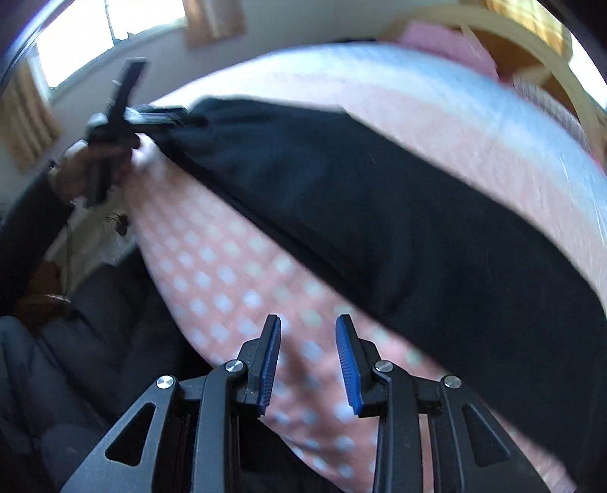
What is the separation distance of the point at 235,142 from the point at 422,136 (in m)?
0.226

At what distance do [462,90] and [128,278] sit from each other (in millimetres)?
800

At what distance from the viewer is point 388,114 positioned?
27.0 cm

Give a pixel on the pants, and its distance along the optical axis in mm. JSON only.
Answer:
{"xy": [379, 212], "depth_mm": 161}

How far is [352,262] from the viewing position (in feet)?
0.478

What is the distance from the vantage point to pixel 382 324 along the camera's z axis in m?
0.126

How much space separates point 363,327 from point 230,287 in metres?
0.089

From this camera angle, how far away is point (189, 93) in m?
0.434

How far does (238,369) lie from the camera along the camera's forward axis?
0.241ft

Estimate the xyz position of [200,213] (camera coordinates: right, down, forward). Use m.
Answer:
(-0.093, -0.041, 0.189)

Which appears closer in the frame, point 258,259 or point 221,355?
point 221,355

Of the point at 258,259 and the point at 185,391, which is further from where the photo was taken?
the point at 258,259

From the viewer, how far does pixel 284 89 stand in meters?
0.349

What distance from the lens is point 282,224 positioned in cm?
16.8

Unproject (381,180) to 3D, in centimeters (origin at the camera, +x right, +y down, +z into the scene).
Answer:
(6.2, -6.6, 17.8)

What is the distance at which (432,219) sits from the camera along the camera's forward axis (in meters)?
0.152

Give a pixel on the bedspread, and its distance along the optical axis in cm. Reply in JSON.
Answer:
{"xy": [235, 273], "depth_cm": 15.5}

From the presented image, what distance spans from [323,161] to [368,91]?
259 mm

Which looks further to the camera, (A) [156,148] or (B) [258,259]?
(A) [156,148]
